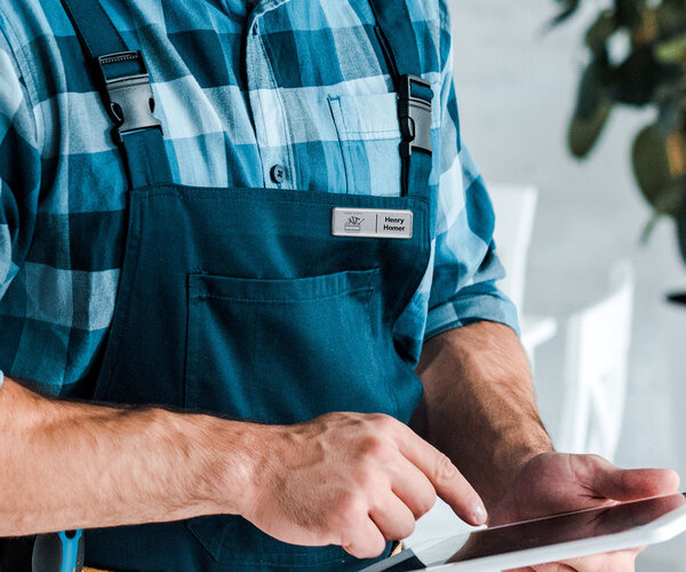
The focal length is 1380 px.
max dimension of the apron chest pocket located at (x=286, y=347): 0.2 m
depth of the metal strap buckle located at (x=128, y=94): 1.1 m
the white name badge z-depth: 1.3 m
